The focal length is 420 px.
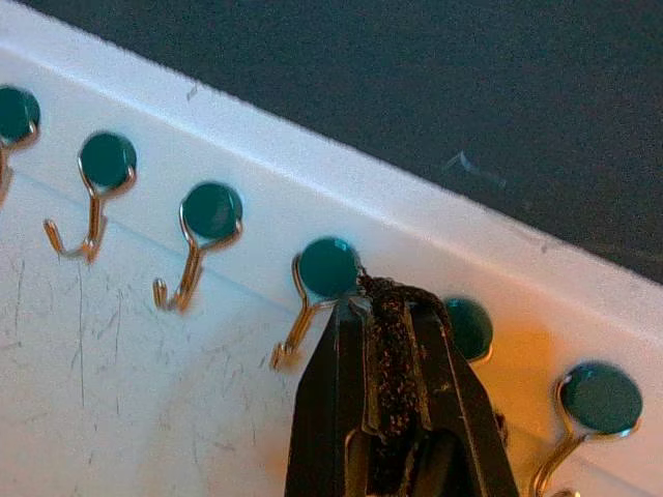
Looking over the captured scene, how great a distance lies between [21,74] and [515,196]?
0.571ft

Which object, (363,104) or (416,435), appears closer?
(416,435)

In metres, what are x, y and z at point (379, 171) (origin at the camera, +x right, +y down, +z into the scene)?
(0.015, -0.022, 0.130)

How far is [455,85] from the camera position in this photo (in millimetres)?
127

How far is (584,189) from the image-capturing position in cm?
12.1

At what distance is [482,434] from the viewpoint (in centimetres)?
6.5

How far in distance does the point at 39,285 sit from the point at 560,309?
0.579ft

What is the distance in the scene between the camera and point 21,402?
156 mm

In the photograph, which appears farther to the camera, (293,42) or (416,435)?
(293,42)

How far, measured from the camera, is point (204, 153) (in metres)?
0.14

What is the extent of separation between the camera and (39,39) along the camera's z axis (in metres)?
0.15

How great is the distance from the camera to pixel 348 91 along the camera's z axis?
132mm

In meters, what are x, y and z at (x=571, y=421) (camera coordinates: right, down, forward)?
(0.067, 0.050, 0.118)

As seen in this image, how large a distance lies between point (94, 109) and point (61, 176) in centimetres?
2.7

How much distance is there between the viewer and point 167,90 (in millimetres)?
142

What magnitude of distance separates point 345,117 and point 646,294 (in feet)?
0.33

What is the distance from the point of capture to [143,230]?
14.4cm

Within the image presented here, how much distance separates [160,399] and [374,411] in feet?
0.35

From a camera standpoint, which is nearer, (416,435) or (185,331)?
(416,435)

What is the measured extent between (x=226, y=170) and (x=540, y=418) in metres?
0.12

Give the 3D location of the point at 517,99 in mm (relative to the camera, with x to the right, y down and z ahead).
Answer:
(55, -43, 124)
